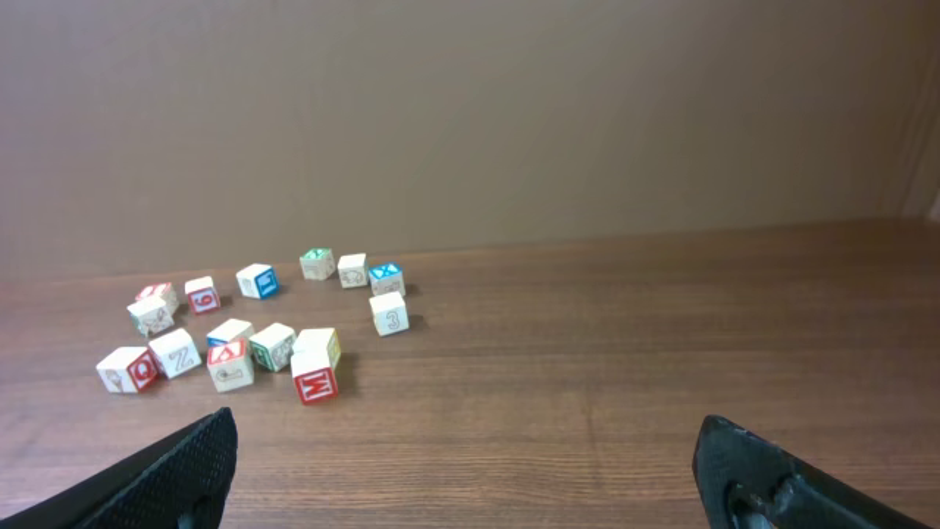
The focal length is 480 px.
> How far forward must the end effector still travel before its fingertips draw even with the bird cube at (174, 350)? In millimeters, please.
284 millimeters forward.
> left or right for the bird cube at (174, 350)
Left, that's it.
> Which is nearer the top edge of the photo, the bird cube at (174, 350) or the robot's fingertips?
The bird cube at (174, 350) is closer to the top edge than the robot's fingertips.
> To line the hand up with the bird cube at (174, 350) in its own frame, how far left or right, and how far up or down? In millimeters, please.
The gripper should go 267 millimeters left and 179 millimeters down.
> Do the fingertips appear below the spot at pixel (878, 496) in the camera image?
No.
